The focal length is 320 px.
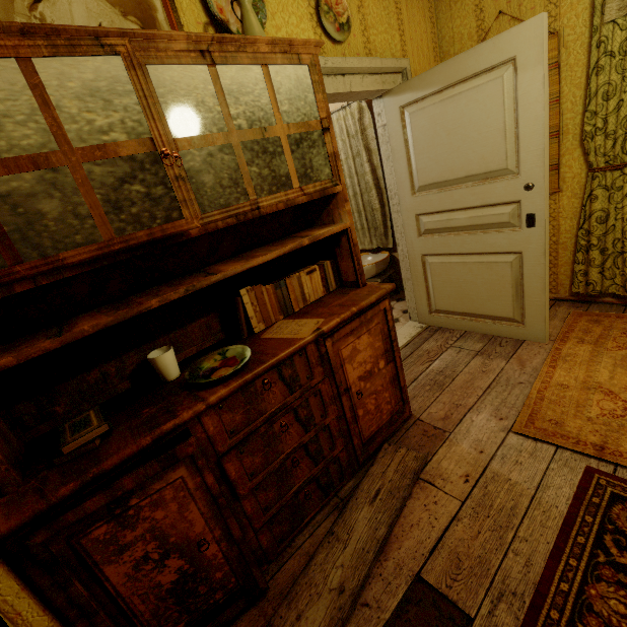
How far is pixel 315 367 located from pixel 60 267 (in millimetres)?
1078

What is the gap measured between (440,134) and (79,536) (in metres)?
3.00

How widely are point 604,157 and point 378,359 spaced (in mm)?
2303

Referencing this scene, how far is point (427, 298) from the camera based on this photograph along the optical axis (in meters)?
3.15

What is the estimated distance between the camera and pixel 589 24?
2.24 m

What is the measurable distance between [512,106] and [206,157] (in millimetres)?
1989

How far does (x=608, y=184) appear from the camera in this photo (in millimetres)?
2447

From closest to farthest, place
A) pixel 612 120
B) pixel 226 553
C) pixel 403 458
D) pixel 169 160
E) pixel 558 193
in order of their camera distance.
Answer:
pixel 169 160
pixel 226 553
pixel 403 458
pixel 612 120
pixel 558 193

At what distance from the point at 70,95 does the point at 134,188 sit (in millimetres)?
288

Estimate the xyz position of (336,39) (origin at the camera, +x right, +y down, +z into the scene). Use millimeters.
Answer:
(153, -1820, 2150)

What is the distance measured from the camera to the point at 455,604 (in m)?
1.25

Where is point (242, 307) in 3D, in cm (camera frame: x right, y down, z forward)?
(-37, -3, 171)

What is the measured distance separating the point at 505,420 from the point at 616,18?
104 inches

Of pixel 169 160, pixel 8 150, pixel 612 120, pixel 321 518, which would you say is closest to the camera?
pixel 8 150

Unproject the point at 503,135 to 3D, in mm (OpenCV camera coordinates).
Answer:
(1260, -1177, 2149)

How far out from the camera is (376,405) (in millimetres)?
1966

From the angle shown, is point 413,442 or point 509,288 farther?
point 509,288

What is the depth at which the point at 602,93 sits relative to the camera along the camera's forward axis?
7.38 feet

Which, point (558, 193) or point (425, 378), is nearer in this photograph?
point (425, 378)

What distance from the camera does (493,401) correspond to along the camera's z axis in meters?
2.15

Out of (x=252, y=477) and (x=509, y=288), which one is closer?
(x=252, y=477)

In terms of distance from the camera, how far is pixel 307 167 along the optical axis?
161 cm

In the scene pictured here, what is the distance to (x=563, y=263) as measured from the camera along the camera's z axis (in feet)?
9.67
